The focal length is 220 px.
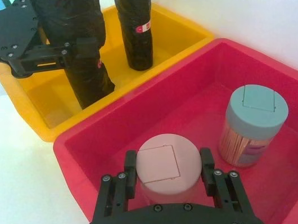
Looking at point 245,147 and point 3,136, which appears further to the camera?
point 3,136

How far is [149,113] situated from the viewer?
25.4cm

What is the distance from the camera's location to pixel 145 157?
15.3 centimetres

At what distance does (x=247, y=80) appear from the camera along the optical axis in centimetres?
26.4

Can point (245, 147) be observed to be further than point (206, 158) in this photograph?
Yes

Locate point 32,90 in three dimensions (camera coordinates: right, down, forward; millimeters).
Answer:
(-172, -31, 332)

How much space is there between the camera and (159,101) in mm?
254

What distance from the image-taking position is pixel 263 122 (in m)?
0.172

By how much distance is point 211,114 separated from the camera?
277mm

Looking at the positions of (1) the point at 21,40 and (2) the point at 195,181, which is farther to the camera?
(1) the point at 21,40

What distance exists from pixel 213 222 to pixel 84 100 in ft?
0.701

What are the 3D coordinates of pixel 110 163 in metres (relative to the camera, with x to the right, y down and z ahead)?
(-0.042, 0.057, 0.249)

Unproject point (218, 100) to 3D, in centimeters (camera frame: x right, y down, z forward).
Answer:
(9.2, -1.5, 28.9)

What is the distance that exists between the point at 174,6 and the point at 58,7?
20.9cm

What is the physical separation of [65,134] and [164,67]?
0.127 m

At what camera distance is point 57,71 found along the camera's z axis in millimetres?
344

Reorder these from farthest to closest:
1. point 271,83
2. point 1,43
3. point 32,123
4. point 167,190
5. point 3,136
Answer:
point 3,136
point 271,83
point 32,123
point 1,43
point 167,190

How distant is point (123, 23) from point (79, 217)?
23.3 cm

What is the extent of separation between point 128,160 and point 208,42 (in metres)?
0.195

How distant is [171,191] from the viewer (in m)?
0.140

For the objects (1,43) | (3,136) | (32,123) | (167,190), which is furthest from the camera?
(3,136)

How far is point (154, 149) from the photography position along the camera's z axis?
0.510 ft

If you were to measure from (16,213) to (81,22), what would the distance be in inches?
8.01
